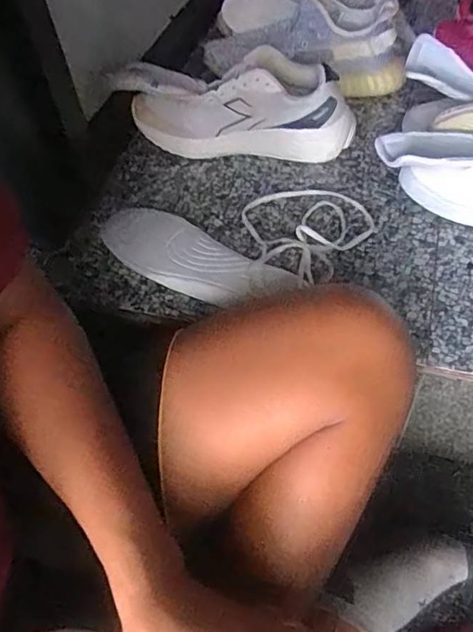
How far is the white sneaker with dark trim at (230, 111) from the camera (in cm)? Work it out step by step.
Edges: (131, 105), (353, 114)
Physical span ≈ 29.1 cm
Apparent span = √((353 - 131)² + (114 - 105)²) = 222 px
Focal length ≈ 540 px
Depth = focal length · physical span / apparent span = 540 · 29.1 / 222 = 70.8 cm
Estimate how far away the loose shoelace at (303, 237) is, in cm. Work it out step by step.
Edges: (245, 228), (376, 228)
Physical span ≈ 15.1 cm
Apparent span = 376 - 245 = 131 px
Depth = focal length · physical span / apparent span = 540 · 15.1 / 131 = 62.2 cm
